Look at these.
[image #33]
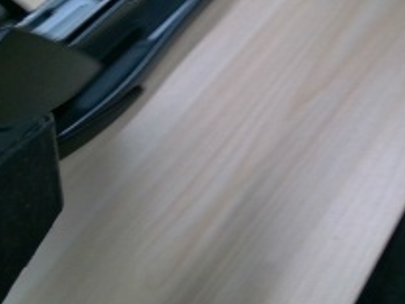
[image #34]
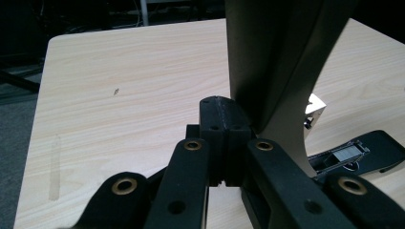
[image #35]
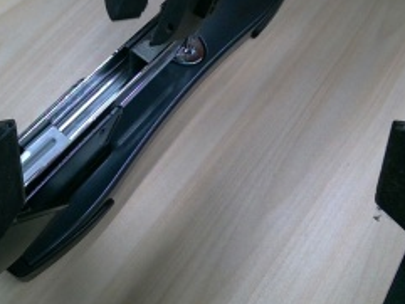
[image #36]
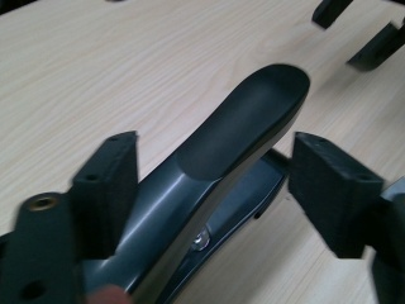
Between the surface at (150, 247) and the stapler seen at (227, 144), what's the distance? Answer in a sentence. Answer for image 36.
Measured in 3D, the distance from the surface at (150, 247) to the stapler seen at (227, 144) is 5.8 centimeters.

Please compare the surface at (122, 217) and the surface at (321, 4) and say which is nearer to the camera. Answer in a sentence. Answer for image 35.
The nearer to the camera, of the surface at (122, 217) and the surface at (321, 4), is the surface at (122, 217).

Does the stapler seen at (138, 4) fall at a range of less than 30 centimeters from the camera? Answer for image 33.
yes

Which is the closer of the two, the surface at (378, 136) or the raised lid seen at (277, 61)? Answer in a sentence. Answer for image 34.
Between the surface at (378, 136) and the raised lid seen at (277, 61), the one closer to the camera is the raised lid seen at (277, 61).

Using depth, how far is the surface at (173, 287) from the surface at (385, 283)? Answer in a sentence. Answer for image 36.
Going straight from the surface at (173, 287) to the surface at (385, 283) covers 13.6 centimeters.

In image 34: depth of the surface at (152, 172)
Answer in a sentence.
The surface at (152, 172) is at a depth of 23.9 centimeters.

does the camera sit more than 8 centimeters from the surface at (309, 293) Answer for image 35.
yes

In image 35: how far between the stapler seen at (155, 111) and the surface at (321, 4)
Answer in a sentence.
The estimated distance from the surface at (321, 4) to the stapler seen at (155, 111) is 14.4 centimeters.

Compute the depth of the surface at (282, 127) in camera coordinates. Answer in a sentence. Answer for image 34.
Looking through the camera, the surface at (282, 127) is about 10.3 centimeters away.

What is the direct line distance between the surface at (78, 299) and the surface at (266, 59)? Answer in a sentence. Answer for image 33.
A string stretched from the surface at (78, 299) to the surface at (266, 59) would measure 13.7 centimeters.

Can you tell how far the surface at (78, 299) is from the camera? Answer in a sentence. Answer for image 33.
Along the camera's viewing axis, the surface at (78, 299) is 16.7 centimeters out.

